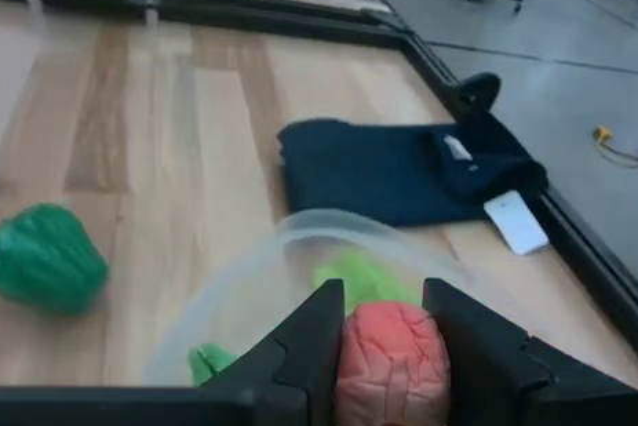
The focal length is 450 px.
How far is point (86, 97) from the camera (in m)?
0.361
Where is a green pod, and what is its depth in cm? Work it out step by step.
Location: (42, 265)
Opposite edges: (20, 302), (75, 216)
Size in the image = sqrt((75 - 20)^2 + (302 - 216)^2) = 102 px
Actual size: about 4.6 cm
Depth = focal length * actual size / size in the image = 450 * 4.6 / 102 = 20.3 cm
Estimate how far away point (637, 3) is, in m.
5.096
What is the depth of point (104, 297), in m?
0.239
